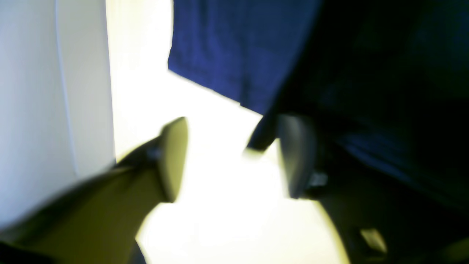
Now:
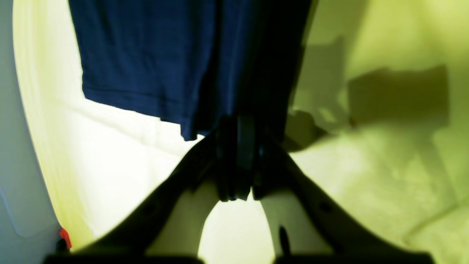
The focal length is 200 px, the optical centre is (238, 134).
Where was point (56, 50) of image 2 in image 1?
[151, 17]
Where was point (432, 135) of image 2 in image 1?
out of view
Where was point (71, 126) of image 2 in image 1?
[146, 89]
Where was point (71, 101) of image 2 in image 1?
[152, 67]
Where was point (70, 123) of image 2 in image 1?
[146, 86]
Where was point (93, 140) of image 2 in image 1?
[162, 107]
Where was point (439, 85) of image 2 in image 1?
out of view
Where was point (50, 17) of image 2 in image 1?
out of view
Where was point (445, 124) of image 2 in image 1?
out of view
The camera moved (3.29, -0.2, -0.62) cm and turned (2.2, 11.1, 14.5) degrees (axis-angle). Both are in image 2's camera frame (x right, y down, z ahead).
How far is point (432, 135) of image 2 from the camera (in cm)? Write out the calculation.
Match in image 1: out of view, so can't triangulate
Estimated depth ≈ 10.8 cm
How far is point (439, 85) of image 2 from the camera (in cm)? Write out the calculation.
Match in image 1: out of view, so can't triangulate
Estimated depth ≈ 10.0 cm
